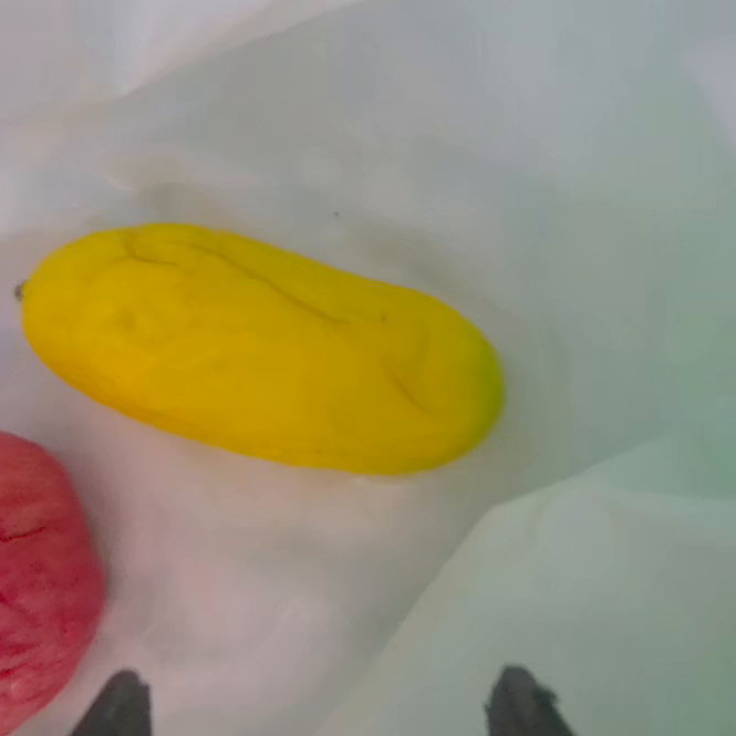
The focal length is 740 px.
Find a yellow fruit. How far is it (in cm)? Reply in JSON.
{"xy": [251, 349], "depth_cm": 16.3}
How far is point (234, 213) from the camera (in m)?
0.218
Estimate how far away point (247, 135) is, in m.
0.223
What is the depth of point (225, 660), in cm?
18.7
